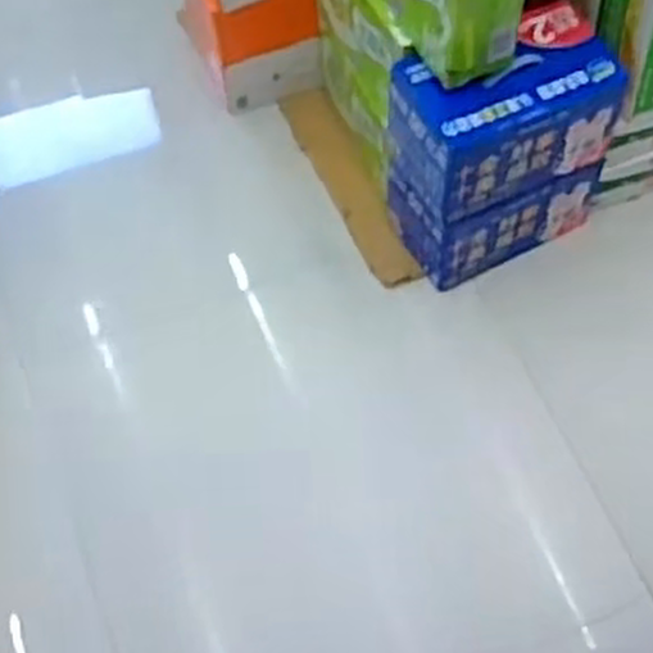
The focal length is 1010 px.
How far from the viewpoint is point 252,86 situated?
1985 millimetres

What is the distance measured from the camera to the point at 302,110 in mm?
1992

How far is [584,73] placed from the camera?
4.996ft

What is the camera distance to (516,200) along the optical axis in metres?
1.654

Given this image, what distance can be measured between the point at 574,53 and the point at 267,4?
56.8cm

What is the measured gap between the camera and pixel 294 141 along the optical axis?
201.4 centimetres

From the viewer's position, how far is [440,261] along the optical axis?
1.709m

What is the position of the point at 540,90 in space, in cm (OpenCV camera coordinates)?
(31.7, -34.5, 151.0)

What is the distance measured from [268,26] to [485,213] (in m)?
0.550

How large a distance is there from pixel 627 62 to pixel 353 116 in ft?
1.695

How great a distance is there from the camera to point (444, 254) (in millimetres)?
1688

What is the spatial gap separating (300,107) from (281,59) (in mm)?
98

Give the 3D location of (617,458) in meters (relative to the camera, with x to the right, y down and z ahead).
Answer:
(0.700, 0.317, 2.375)

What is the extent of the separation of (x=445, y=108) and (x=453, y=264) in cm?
30.0

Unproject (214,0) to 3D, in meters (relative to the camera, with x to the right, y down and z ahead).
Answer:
(-0.188, -0.557, 1.825)

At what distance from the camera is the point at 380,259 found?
177.8 cm

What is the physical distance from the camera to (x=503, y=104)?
58.98 inches
